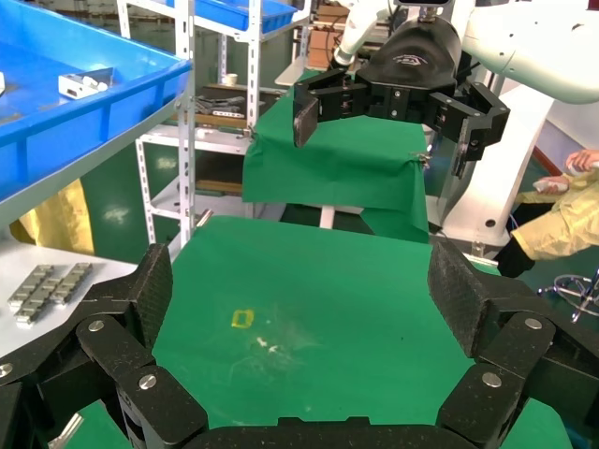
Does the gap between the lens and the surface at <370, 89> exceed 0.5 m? no
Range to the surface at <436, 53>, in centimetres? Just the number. 31.0
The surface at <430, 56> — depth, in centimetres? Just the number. 30.8
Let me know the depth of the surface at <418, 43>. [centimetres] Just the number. 31.5
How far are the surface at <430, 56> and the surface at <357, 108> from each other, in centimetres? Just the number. 6.4
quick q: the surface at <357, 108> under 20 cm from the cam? no
